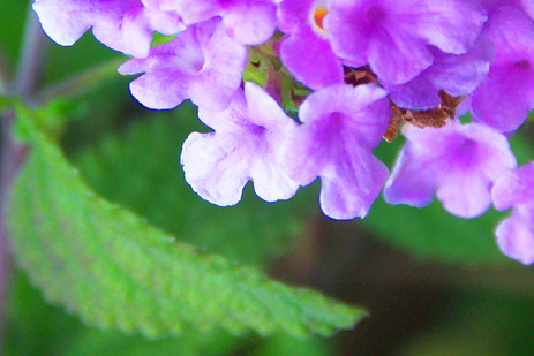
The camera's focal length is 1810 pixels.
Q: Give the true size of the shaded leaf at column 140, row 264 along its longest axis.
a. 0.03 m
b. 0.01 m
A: a
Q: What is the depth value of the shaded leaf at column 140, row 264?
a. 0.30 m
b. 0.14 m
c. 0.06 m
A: b
